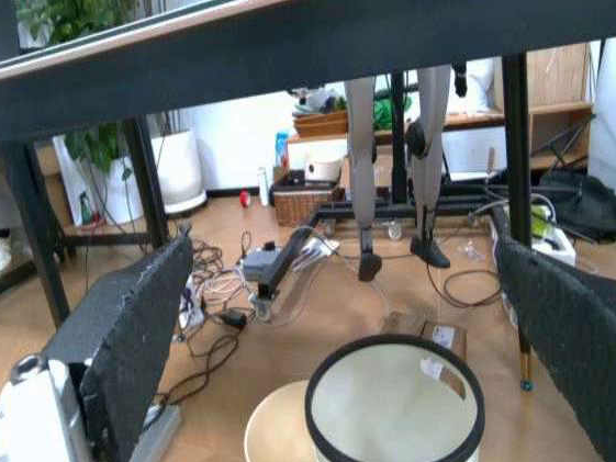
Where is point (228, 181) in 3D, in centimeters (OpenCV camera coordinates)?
(-69.3, -32.3, 308.4)

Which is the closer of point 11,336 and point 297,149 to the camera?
point 11,336

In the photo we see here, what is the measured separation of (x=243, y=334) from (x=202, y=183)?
1937mm

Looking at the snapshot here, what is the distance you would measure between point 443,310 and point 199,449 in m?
0.959

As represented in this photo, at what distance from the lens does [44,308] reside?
189.4 centimetres

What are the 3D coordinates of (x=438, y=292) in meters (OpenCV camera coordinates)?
(0.547, 0.193, 1.495)

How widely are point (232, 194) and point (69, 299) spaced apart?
1.422 meters

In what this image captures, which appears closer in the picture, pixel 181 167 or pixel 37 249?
pixel 37 249

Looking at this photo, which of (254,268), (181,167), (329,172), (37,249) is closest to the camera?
(37,249)

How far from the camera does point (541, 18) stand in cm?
18.3

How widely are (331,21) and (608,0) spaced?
13.9 centimetres

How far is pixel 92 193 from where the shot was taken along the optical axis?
279.9cm

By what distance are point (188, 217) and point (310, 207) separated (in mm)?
1122

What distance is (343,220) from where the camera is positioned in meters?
2.270

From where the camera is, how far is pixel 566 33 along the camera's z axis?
183 mm

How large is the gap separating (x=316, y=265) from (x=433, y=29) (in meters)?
1.672

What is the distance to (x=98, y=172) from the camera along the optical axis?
280.4 cm

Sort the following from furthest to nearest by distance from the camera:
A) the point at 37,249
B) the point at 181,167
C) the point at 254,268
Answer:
1. the point at 181,167
2. the point at 254,268
3. the point at 37,249

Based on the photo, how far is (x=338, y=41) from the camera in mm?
219

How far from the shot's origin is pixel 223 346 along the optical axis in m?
1.410

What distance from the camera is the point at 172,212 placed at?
280.7 centimetres

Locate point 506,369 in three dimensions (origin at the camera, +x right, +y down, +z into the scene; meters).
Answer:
(0.618, 0.323, 1.100)

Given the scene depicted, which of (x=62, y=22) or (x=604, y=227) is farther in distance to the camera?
(x=62, y=22)
